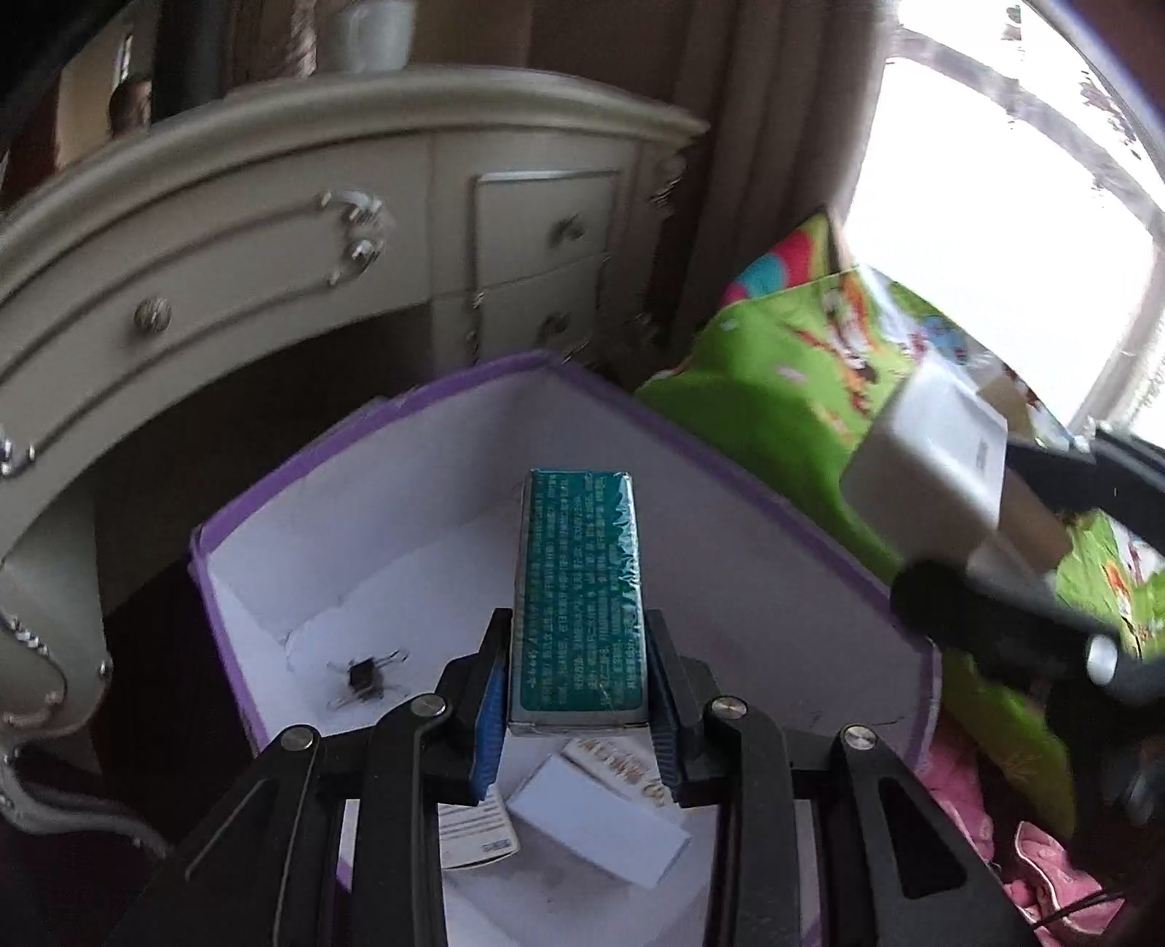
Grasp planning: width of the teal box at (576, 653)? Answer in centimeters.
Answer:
3.2
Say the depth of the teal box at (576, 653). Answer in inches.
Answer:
4.0
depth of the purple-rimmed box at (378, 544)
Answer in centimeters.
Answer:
28.0
